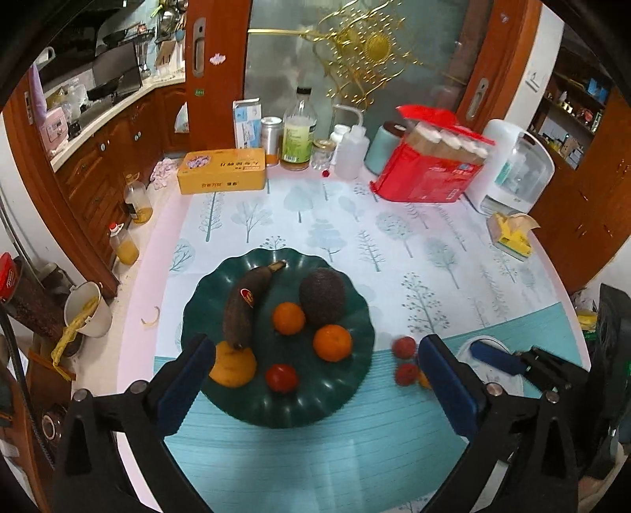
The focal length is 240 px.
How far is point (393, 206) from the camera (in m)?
0.508
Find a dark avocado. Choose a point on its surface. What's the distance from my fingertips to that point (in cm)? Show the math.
Where the fingertips would meet: pixel (313, 331), depth ≈ 13.1 cm
Dark avocado: pixel (322, 296), depth ≈ 28.3 cm
Ahead = object depth - fingertip depth = 28.3 - 13.1 = 15.2 cm
Right of the fingertips ≈ 0.9 cm
Down from the fingertips ≈ -0.1 cm
Straight-line distance = sqrt(ahead^2 + right^2 + down^2) = sqrt(15.2^2 + 0.9^2 + (-0.1)^2) = 15.2 cm
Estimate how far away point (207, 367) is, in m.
0.097
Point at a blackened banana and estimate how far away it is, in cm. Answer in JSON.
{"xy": [247, 304], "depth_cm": 26.7}
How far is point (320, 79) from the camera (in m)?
0.463
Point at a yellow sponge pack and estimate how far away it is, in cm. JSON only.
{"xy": [511, 233], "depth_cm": 47.2}
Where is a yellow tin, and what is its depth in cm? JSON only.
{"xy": [221, 171], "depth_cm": 41.7}
